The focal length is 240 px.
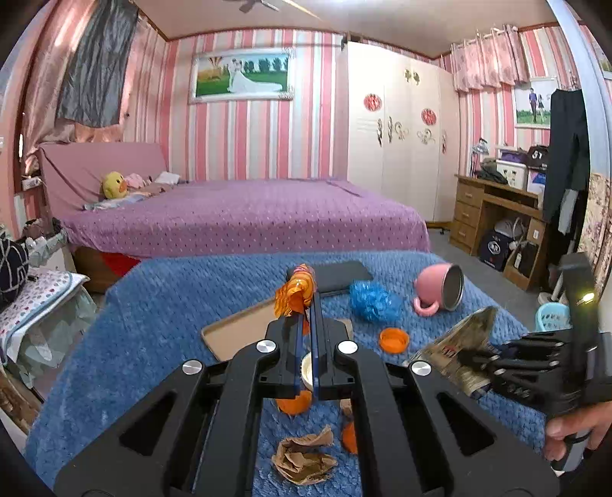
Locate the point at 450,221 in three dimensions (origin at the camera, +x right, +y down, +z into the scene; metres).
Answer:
(1.891, -0.290, 2.677)

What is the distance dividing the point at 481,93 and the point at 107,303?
3.431 m

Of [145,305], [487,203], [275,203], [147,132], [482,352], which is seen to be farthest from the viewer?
[147,132]

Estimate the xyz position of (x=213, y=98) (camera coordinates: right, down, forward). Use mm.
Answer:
(-1147, -1791, 2351)

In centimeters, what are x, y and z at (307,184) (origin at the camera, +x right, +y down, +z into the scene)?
(1.2, -50.9, 201.7)

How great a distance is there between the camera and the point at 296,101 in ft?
8.308

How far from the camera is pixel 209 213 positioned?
1.031 m

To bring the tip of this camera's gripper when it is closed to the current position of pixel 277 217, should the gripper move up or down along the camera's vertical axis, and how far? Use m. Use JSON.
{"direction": "up", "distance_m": 0.149}

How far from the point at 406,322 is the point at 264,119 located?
9.340ft

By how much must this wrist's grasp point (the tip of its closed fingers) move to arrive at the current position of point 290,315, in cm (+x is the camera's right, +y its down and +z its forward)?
(-0.7, 0.0, -2.1)

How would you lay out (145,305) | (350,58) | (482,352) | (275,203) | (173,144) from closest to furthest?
(482,352) → (145,305) → (275,203) → (350,58) → (173,144)

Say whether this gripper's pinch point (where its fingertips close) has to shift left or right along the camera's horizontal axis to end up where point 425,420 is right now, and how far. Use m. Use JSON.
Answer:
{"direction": "right", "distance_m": 0.033}

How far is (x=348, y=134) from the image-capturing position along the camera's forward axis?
7.315 feet

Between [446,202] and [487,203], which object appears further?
[446,202]

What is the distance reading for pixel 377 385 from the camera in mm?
58

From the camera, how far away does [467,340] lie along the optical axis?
177mm

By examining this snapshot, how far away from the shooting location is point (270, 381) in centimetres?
6.6

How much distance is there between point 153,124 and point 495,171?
3.874 m

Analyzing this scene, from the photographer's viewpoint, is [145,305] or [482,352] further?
[145,305]

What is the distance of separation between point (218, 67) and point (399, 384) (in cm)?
330.8

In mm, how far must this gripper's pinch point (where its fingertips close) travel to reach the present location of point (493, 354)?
183

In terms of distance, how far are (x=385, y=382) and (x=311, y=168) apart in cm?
296.5

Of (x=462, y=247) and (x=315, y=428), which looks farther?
(x=462, y=247)

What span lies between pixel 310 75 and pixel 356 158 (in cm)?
131.5

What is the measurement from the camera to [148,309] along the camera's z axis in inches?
11.98

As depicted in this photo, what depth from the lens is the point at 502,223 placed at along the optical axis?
63.16 inches

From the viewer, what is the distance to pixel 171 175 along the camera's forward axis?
2.416m
